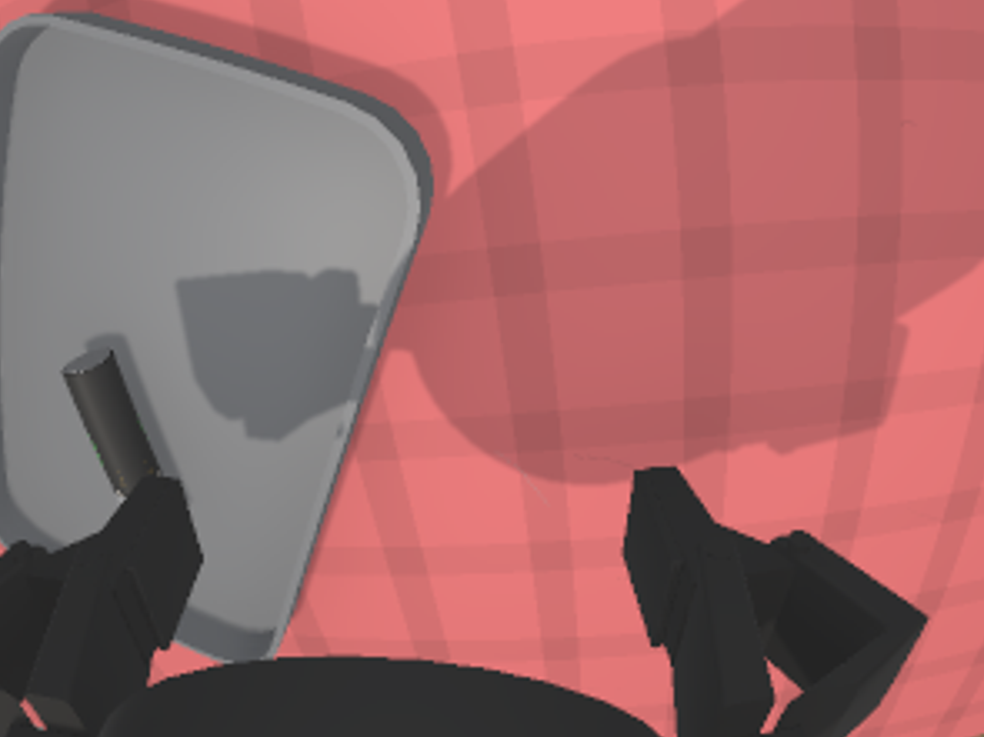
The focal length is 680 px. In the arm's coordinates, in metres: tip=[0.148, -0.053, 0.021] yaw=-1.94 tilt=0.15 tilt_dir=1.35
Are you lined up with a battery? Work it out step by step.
Battery: pixel (111, 421)
Where the gripper would land: (429, 439)
Error right in the image ≈ -0.076 m
Error up in the image ≈ 0.008 m
Image right, in the arm's axes = (cos(yaw), sin(yaw)) = (cos(-1.94), sin(-1.94)) = (-0.361, -0.933)
Image up, in the arm's axes = (-sin(yaw), cos(yaw)) = (0.933, -0.361)
Move = error right × image right + error up × image up = -0.076 × (-0.361, -0.933) + 0.008 × (0.933, -0.361) = (0.035, 0.068) m
Target = tip + move = (0.148, -0.053) + (0.035, 0.068) = (0.183, 0.015) m
Distance to move = √(0.035² + 0.068²) = 0.076 m
Lined up (within 0.02 m)? 0.076 ≥ 0.02, so no
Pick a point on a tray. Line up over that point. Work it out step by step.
Tray: pixel (185, 291)
Where the gripper would land: (429, 439)
Error right in the image ≈ -0.055 m
Error up in the image ≈ 0.038 m
Image right, in the arm's axes = (cos(yaw), sin(yaw)) = (cos(-1.94), sin(-1.94)) = (-0.361, -0.933)
Image up, in the arm's axes = (-sin(yaw), cos(yaw)) = (0.933, -0.361)
Move = error right × image right + error up × image up = -0.055 × (-0.361, -0.933) + 0.038 × (0.933, -0.361) = (0.055, 0.038) m
Target = tip + move = (0.148, -0.053) + (0.055, 0.038) = (0.203, -0.015) m
Distance to move = √(0.055² + 0.038²) = 0.067 m
Lined up before the move (within 0.02 m)? 0.067 ≥ 0.02, so no
